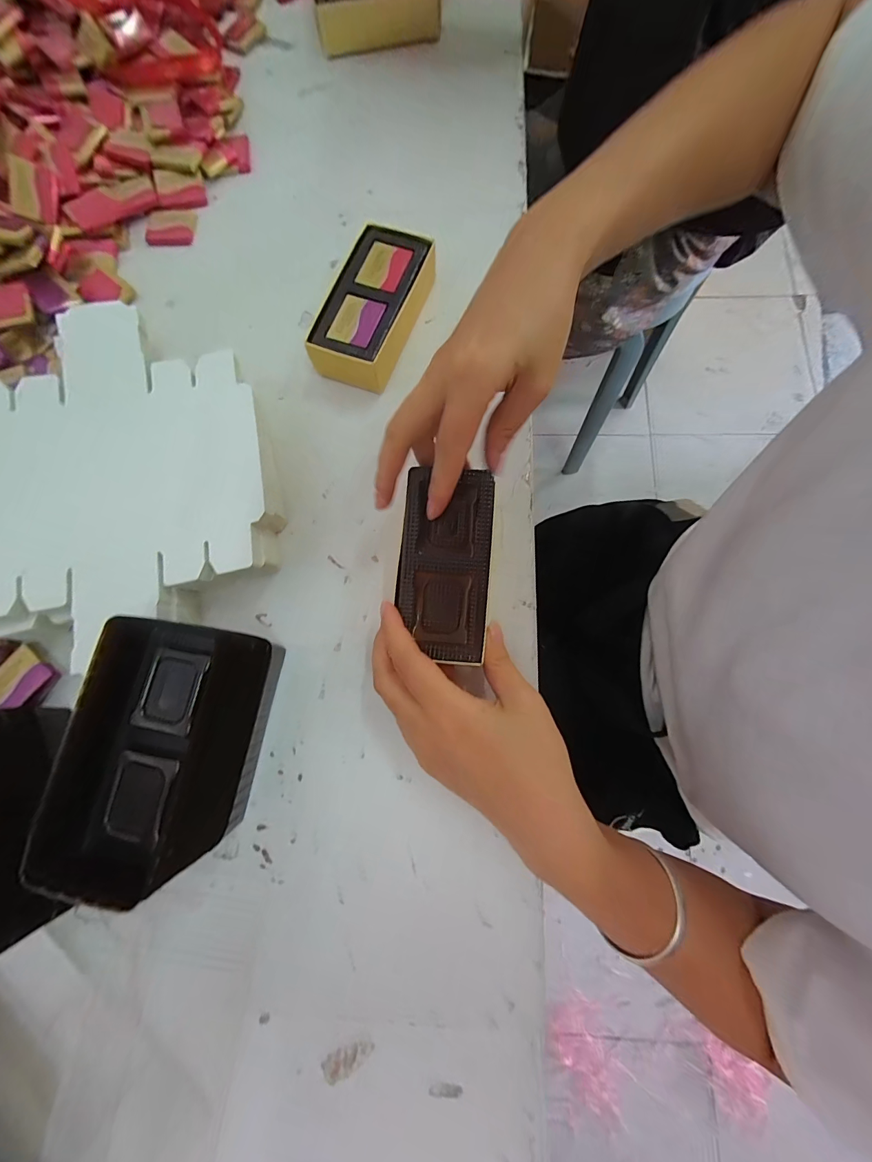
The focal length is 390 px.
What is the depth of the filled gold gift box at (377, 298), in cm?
29.7
